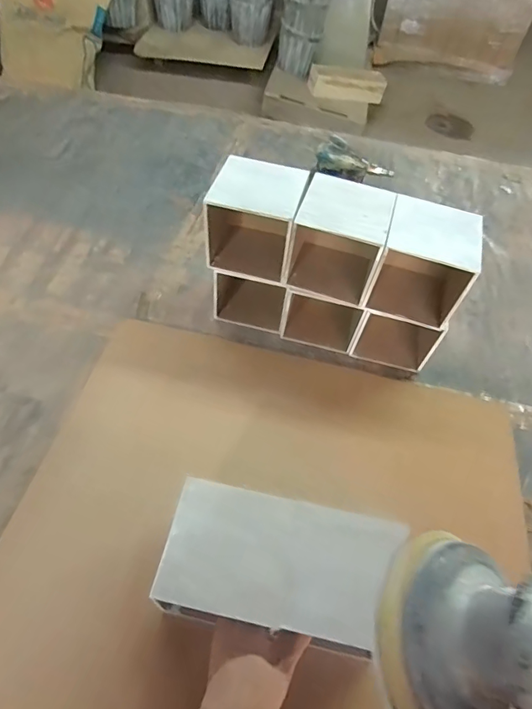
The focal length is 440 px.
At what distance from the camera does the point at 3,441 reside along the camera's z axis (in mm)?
572

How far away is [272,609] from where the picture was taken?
382 mm

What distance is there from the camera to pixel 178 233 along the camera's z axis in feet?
2.718

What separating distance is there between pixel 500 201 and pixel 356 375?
0.613 meters

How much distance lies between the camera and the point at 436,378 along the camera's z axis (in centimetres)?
67.6

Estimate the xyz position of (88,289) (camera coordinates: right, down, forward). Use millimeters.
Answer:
(-299, -109, 734)

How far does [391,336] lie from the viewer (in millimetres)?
718

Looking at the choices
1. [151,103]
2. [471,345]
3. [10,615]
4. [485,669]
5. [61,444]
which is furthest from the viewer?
[151,103]

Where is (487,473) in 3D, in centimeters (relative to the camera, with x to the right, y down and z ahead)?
(29.2, 15.7, 57.6)

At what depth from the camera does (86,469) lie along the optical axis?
537mm

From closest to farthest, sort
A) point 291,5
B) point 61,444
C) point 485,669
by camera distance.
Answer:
point 485,669 < point 61,444 < point 291,5

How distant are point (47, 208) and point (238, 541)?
2.467ft

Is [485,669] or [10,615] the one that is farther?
[10,615]

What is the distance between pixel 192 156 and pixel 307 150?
273 millimetres

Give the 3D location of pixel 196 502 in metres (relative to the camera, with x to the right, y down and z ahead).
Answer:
(-0.065, 0.139, 0.408)

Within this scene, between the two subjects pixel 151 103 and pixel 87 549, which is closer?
pixel 87 549

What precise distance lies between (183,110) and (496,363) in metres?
0.961

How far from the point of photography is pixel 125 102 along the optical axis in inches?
44.56

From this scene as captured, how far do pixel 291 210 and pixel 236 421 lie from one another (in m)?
0.288

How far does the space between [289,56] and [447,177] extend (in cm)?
182.5

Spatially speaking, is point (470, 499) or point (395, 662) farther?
point (470, 499)

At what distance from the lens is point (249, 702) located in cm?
36.1

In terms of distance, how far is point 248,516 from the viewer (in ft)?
1.349
